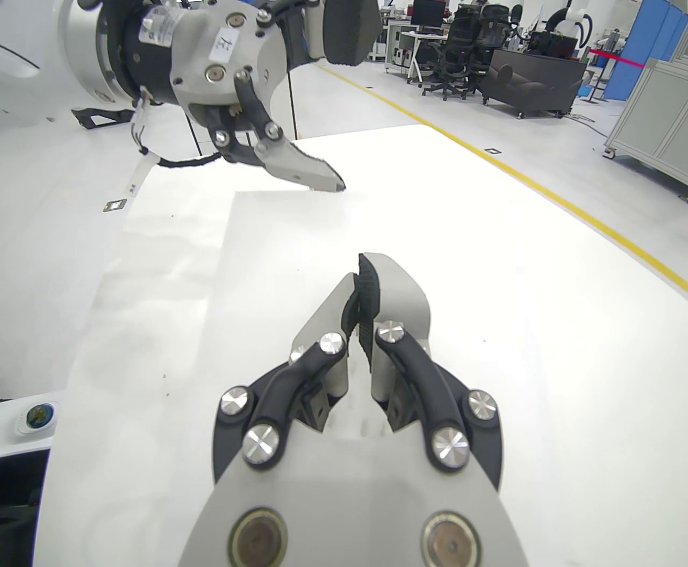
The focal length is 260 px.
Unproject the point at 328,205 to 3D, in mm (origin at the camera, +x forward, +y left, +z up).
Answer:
(371, 25, 97)

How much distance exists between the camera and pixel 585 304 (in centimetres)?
23.5

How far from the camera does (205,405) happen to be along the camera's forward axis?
18.1 cm

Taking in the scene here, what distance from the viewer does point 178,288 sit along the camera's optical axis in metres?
0.27

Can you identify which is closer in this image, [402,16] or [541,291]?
[541,291]

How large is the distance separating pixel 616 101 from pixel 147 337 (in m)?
7.04

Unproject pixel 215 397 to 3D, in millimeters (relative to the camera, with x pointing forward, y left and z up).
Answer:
(185, 98, -94)

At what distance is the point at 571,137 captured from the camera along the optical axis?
2.57m

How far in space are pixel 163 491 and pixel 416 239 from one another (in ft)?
1.03

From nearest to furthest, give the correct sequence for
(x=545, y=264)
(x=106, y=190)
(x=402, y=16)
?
(x=545, y=264) → (x=106, y=190) → (x=402, y=16)

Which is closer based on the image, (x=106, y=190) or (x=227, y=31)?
(x=227, y=31)

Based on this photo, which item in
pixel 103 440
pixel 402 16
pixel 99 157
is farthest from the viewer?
pixel 402 16

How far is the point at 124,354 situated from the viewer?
21.3cm

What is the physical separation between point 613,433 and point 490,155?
2553mm

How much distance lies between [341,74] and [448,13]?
200.3 cm

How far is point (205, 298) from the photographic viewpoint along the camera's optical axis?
25.3cm

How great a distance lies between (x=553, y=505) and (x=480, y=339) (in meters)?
0.11

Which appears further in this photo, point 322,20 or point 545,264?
point 545,264

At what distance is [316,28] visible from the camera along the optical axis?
16.1 centimetres

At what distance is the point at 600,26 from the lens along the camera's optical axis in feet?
12.21

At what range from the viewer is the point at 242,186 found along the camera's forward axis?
0.42m

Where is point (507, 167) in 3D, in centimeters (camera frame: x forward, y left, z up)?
(201.1, -129.1, 84.4)

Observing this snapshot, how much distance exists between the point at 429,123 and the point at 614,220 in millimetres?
2015
